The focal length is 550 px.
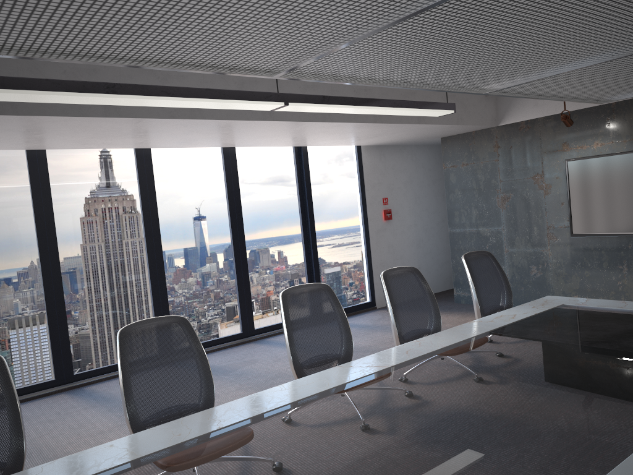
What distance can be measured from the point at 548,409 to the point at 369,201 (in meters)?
6.44

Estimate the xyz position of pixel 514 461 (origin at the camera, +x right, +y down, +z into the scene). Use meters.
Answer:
(0.67, 0.76, 1.86)

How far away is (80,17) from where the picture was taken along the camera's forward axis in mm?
1657

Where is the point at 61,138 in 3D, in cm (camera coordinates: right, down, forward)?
(-235, -91, 505)

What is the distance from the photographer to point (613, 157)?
6.27 m

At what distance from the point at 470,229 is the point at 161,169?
4.45 meters

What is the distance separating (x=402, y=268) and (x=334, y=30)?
2.41 m

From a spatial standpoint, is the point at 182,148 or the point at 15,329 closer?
the point at 15,329

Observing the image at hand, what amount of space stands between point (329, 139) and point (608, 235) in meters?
3.56

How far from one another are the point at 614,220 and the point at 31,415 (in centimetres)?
652

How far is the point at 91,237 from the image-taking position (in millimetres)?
6109

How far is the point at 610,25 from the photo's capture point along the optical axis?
2.32m

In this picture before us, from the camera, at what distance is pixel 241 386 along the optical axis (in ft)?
17.7

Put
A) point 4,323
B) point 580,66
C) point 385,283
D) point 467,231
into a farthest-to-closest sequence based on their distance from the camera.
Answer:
1. point 467,231
2. point 4,323
3. point 385,283
4. point 580,66

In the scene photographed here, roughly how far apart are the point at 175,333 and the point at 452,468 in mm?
1657

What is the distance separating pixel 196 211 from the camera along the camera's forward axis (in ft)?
22.6

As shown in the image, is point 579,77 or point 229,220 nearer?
point 579,77

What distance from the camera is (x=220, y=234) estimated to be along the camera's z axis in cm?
708

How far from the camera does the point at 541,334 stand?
3.42 metres

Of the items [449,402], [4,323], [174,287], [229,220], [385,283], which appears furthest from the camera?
[229,220]

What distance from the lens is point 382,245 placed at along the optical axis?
28.7 ft

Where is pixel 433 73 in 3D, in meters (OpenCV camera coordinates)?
(0.61, -0.87, 2.89)

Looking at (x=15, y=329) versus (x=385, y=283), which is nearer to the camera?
(x=385, y=283)
